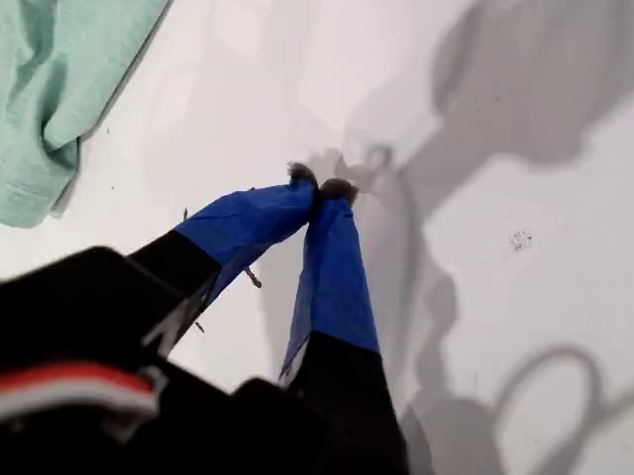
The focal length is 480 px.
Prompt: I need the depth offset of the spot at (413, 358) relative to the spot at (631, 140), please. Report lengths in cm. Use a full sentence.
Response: The camera's distance to the spot at (413, 358) is greater than its distance to the spot at (631, 140) by 4.6 centimetres.

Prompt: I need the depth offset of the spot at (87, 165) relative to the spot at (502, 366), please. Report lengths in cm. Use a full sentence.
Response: The camera's distance to the spot at (87, 165) is greater than its distance to the spot at (502, 366) by 9.2 centimetres.

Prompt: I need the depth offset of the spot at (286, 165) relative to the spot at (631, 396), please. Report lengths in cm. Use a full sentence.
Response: The camera's distance to the spot at (286, 165) is greater than its distance to the spot at (631, 396) by 4.2 centimetres.

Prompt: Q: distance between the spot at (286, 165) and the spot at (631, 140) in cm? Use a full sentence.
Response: The straight-line distance between the spot at (286, 165) and the spot at (631, 140) is 12.3 centimetres.

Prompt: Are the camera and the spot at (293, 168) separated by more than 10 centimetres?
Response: yes

